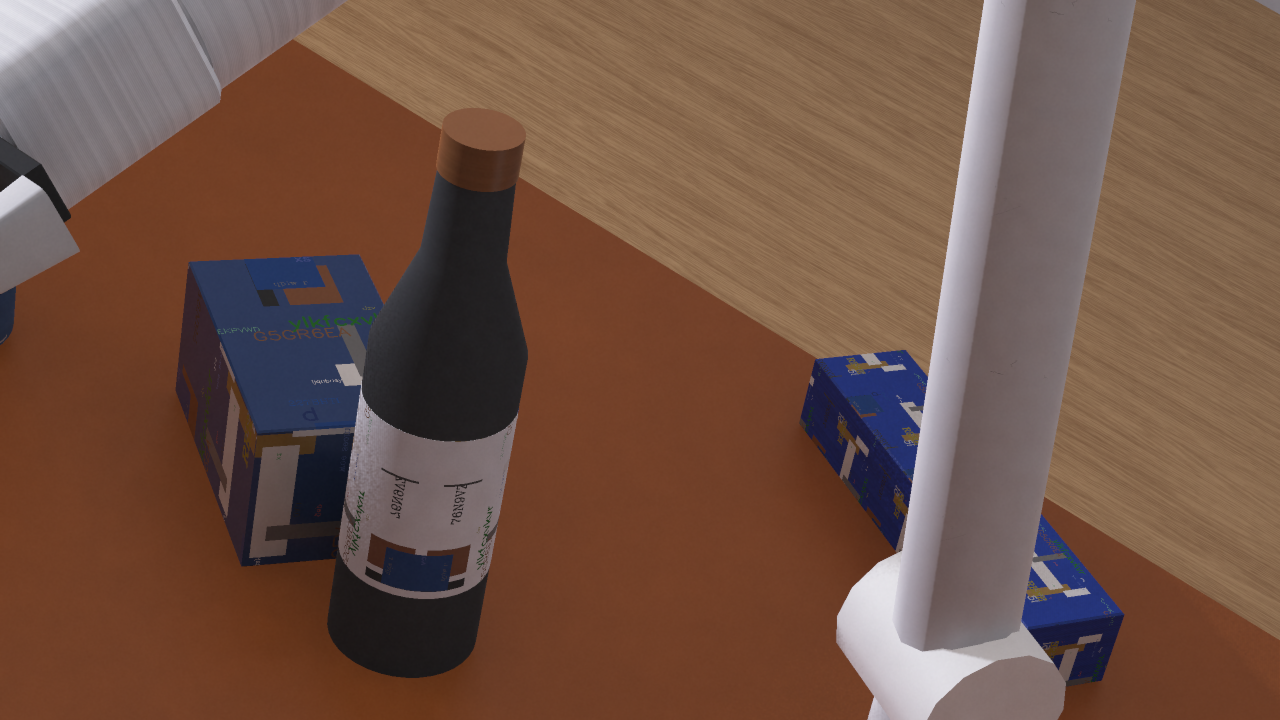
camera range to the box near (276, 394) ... 112.9cm
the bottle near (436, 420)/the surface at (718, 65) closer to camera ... the bottle near (436, 420)
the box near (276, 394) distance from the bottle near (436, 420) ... 11.6cm
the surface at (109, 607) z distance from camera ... 110.9cm
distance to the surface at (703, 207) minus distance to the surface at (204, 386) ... 183.7cm
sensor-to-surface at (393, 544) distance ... 107.0cm
